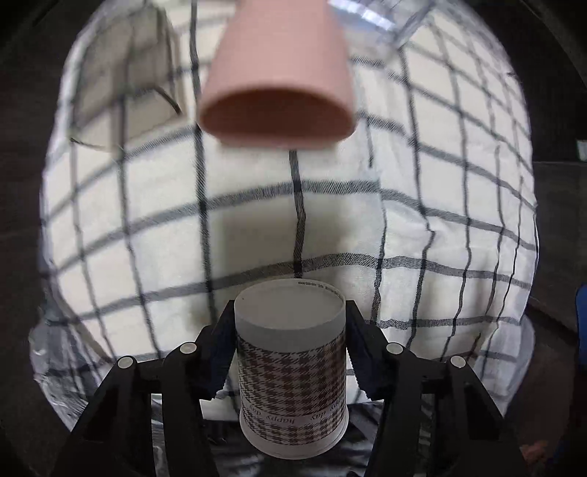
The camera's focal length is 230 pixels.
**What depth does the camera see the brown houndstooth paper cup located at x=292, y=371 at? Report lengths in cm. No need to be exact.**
9

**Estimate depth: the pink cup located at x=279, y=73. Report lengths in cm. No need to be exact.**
6

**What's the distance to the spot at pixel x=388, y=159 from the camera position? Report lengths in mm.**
139

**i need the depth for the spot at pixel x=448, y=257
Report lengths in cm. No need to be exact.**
16

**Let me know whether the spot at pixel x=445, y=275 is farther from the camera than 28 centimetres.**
no

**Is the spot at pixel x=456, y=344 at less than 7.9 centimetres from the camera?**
no

